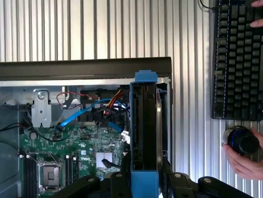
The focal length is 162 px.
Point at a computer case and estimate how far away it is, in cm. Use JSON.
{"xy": [82, 68], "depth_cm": 29.7}
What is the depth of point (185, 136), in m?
0.45
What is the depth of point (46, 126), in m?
0.37
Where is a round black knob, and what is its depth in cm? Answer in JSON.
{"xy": [242, 140], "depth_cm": 38.0}
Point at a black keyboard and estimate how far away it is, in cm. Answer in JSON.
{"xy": [238, 61], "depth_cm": 40.6}
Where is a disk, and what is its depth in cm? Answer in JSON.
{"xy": [144, 124], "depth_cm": 11.9}
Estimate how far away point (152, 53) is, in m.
0.46
